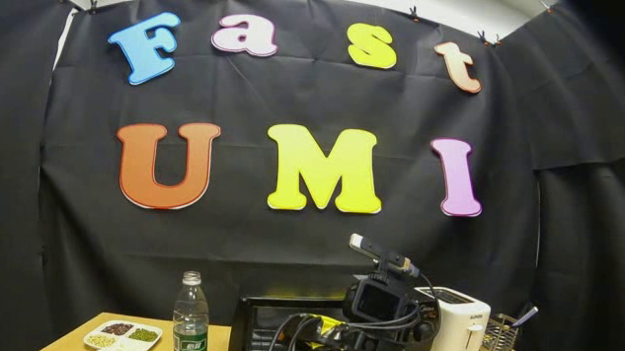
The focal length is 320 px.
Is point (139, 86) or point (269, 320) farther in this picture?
point (139, 86)

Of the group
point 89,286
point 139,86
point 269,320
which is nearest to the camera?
point 269,320

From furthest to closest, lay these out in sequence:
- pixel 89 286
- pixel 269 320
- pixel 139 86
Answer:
pixel 139 86
pixel 89 286
pixel 269 320

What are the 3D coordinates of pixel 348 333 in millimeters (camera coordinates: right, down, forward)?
(47, 178, 287)

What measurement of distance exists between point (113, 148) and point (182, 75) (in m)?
0.343

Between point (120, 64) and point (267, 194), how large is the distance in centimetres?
69.4

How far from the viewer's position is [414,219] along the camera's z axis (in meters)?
0.931

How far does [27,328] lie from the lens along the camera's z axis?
1.587 feet

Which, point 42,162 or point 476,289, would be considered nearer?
point 42,162

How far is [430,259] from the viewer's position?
90.6 cm

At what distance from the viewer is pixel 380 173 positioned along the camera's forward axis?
976 mm

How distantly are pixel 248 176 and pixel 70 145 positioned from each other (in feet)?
1.801

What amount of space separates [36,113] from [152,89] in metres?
0.371

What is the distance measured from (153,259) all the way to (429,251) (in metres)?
0.816

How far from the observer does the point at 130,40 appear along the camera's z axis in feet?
2.920

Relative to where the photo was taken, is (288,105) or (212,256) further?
(288,105)

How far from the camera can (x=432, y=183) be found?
0.969 metres

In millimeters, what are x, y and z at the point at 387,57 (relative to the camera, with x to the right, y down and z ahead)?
(325, -532, 1147)

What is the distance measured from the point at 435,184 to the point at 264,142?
0.552 metres

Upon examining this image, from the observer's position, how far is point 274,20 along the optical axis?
1.059 m

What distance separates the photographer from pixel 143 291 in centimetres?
70.6

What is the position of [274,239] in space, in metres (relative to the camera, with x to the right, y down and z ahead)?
(-0.101, 0.196, 0.839)

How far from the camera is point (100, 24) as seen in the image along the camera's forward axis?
87.1cm
